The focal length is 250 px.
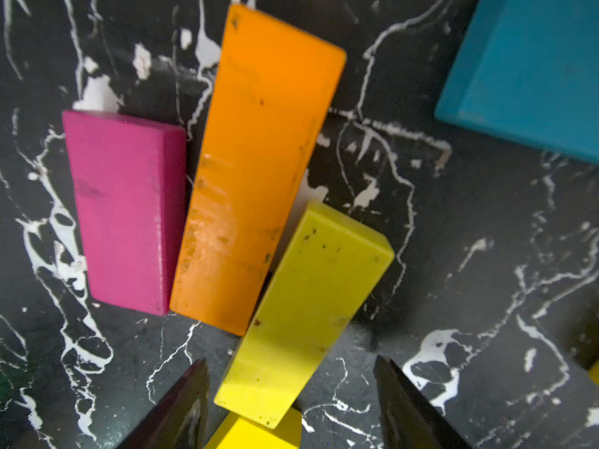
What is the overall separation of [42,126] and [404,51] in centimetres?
11.7

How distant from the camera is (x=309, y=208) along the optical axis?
7.2 cm

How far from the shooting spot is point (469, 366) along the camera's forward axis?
102 mm

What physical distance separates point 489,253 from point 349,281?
0.050 meters

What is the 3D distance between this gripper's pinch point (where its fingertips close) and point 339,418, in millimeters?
47

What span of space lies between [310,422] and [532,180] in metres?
0.130

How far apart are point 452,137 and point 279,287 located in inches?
2.63

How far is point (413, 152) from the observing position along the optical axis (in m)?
0.077

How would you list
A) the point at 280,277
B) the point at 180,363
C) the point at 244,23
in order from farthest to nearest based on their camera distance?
the point at 180,363 → the point at 280,277 → the point at 244,23

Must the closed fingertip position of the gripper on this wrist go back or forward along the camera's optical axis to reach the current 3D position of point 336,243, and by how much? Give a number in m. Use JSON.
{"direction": "back", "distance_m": 0.021}

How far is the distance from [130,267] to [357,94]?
0.289ft

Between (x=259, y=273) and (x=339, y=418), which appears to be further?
(x=339, y=418)

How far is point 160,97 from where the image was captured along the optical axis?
0.254 ft

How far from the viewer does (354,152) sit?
0.078 m

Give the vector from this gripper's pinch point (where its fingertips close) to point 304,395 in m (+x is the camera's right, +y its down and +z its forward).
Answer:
(0.003, 0.023, 0.022)

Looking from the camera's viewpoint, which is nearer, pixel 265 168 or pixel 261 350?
pixel 265 168

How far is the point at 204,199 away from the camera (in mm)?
73

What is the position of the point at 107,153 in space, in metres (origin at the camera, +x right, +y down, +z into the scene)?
(-0.054, -0.018, 0.070)

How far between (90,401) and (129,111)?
0.481 feet

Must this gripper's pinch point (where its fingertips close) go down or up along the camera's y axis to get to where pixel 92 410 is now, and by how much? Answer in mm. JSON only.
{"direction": "down", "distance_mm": 44}

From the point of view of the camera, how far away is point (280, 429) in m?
0.109

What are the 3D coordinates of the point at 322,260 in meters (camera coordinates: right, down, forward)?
(0.007, 0.010, 0.076)

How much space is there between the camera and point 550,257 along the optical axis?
8.4 centimetres

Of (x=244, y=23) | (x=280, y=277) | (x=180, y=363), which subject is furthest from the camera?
(x=180, y=363)

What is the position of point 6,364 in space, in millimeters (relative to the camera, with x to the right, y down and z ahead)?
(-155, 69, 128)

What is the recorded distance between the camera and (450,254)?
0.087 metres
